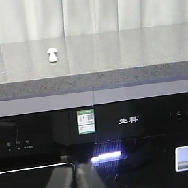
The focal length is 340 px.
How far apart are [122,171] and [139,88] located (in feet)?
0.748

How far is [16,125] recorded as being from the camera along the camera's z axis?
83.9 centimetres

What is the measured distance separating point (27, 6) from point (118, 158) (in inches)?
31.05

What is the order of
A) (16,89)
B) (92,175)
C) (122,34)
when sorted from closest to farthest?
(92,175) → (16,89) → (122,34)

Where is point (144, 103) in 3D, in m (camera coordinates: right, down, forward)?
(0.128, 0.024, 0.879)

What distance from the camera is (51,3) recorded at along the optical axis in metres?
1.373

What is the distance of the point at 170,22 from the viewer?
1470mm

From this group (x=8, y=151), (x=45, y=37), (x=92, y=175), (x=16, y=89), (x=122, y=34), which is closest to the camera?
(x=92, y=175)

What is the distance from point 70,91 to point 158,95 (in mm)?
228

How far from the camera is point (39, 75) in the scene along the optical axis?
839 mm

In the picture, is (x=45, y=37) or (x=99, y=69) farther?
(x=45, y=37)

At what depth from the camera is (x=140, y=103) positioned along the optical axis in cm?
87.8

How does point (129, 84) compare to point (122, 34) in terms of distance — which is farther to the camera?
point (122, 34)

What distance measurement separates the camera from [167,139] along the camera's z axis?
3.028 ft

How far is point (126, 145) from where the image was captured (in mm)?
905

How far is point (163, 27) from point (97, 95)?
669 mm

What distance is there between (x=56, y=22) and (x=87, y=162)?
722 mm

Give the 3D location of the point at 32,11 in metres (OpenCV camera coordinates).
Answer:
(-0.251, -0.334, 1.376)

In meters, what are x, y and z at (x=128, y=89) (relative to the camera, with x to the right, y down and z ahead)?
(0.088, -0.011, 0.856)

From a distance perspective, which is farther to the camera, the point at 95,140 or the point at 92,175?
the point at 95,140

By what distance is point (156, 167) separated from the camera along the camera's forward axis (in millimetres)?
918

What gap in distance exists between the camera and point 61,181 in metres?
0.101

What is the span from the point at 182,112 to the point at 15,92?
436 millimetres
